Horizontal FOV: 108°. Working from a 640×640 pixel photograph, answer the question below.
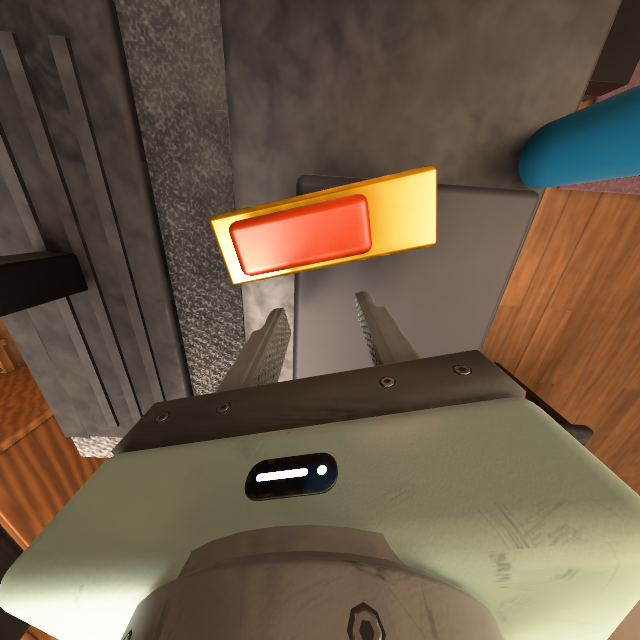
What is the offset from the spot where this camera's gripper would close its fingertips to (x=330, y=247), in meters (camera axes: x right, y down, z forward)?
(0.005, -0.041, -0.038)

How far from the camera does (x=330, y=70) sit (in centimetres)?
24.6

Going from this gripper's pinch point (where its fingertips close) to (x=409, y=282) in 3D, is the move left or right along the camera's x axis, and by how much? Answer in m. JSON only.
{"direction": "right", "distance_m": 0.081}

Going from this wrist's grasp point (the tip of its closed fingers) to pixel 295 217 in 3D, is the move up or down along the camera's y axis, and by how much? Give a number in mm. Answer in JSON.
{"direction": "up", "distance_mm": 57}

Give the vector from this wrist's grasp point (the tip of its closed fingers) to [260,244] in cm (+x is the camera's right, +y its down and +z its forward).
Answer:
(-3.9, -4.3, -3.8)

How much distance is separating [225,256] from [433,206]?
0.498 feet

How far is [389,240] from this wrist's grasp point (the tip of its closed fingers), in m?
0.07

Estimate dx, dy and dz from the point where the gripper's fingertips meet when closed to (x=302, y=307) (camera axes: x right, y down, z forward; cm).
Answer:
(-1.9, -0.7, 4.1)

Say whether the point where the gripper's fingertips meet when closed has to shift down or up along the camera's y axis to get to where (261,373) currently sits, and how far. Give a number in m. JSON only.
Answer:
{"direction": "down", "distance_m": 0.031}

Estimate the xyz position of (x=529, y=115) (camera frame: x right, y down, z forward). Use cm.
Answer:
(23.3, -22.7, 25.8)

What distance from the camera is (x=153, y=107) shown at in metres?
0.26

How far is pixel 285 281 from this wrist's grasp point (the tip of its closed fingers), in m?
0.17

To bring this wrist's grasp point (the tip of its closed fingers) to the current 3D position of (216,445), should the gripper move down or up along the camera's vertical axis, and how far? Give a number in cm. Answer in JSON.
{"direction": "down", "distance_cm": 3.6}

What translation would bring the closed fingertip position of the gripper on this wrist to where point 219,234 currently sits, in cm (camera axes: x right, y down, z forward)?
(-7.4, -5.7, -1.8)

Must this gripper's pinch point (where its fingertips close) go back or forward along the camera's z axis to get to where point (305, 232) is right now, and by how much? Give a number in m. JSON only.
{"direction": "back", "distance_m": 0.041}

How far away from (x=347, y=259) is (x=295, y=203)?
0.173 feet

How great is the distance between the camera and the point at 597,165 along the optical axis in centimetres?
20.1

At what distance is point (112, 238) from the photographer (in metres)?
0.29

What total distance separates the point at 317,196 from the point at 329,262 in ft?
0.15

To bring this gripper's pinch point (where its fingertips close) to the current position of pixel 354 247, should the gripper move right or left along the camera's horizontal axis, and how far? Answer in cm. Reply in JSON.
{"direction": "right", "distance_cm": 2.0}
